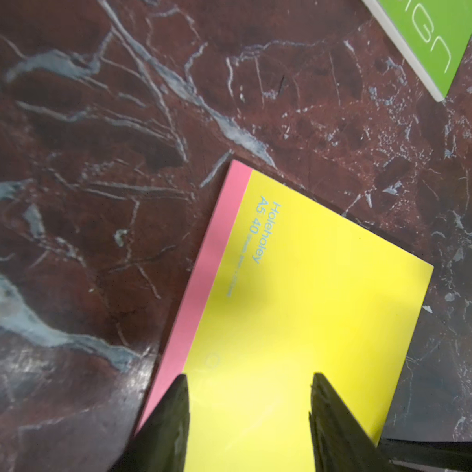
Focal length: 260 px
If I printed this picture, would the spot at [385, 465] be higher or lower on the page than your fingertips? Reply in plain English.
The spot at [385, 465] is lower in the picture.

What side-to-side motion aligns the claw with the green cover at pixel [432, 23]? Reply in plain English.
Best guess: 11.2 centimetres right.

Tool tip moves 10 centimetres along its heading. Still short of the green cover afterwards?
yep

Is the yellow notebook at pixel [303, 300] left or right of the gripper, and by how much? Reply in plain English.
3.0 centimetres right.

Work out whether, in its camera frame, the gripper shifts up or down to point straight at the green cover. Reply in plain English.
Up, toward the green cover.

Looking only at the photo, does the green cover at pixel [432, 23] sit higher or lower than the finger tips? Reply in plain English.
In the photo, the green cover at pixel [432, 23] appears higher than the finger tips.

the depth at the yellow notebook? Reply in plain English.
The depth is 14.4 centimetres.

